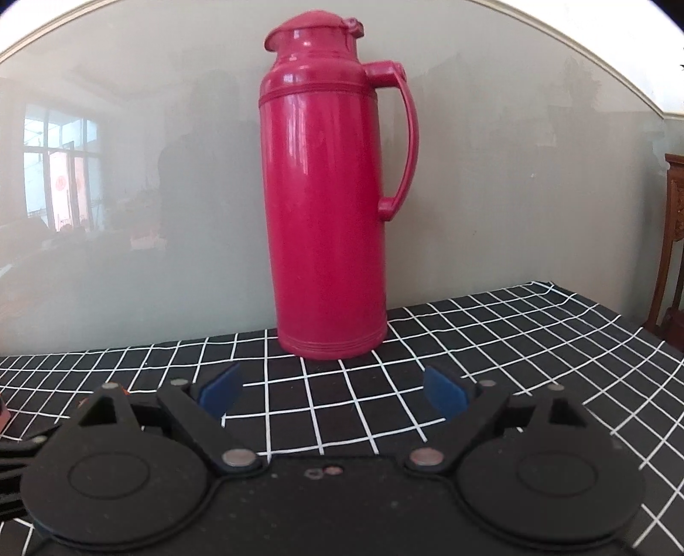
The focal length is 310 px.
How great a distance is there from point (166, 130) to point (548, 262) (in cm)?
68.7

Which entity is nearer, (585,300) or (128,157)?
(128,157)

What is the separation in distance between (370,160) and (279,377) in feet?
0.775

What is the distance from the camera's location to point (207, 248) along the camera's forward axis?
39.5cm

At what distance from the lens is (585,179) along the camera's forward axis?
1.624 ft

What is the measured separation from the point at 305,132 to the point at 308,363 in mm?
236

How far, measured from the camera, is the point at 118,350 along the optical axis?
0.357m

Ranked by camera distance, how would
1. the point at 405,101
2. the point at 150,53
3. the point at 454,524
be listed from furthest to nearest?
1. the point at 150,53
2. the point at 405,101
3. the point at 454,524

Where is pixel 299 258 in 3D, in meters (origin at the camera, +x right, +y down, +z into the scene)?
(-0.036, -0.032, 0.321)

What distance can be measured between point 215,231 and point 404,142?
0.284m

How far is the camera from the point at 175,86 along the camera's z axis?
317mm

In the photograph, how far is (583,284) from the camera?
1.876 feet

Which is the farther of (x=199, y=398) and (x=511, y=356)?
(x=511, y=356)

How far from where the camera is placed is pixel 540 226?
49.7cm

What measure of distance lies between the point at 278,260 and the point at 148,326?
23.7 cm

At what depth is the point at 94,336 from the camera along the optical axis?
38.5 cm

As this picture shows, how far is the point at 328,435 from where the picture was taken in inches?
9.14

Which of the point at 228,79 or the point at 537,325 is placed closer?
the point at 228,79

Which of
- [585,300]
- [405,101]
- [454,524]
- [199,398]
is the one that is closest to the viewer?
[454,524]

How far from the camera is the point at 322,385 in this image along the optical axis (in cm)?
29.5

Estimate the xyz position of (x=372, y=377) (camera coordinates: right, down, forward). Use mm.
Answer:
(38, 85, 302)

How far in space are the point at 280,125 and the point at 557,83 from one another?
0.583m

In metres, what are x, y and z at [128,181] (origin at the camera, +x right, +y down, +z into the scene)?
(-0.277, -0.146, 0.342)
